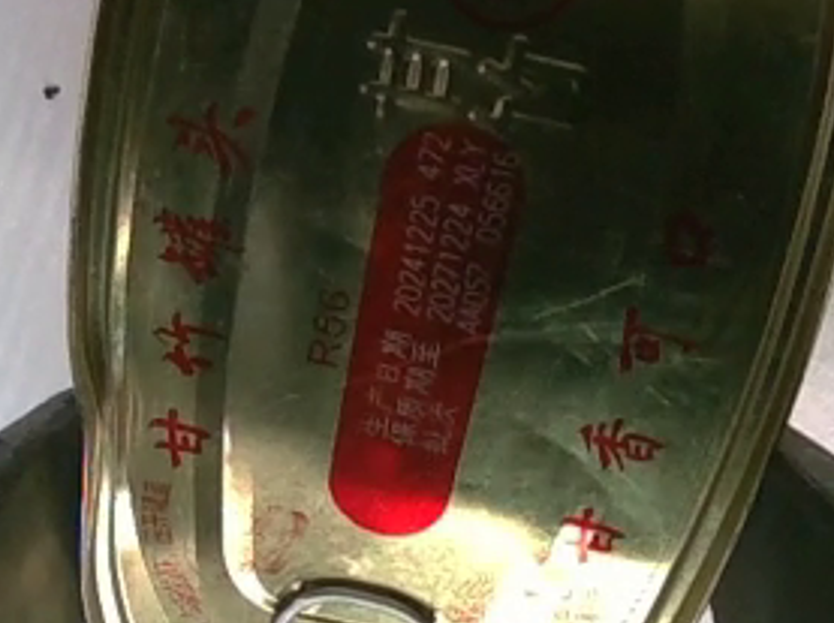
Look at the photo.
The estimated width of the red-yellow label located at (450, 185) is 0.013 metres.
The distance from the camera to the red-yellow label located at (450, 185) comes out to 0.112 metres.
The actual distance between the oval tin located at (498, 1) and the red-yellow label located at (450, 185) is close to 0.018 metres.
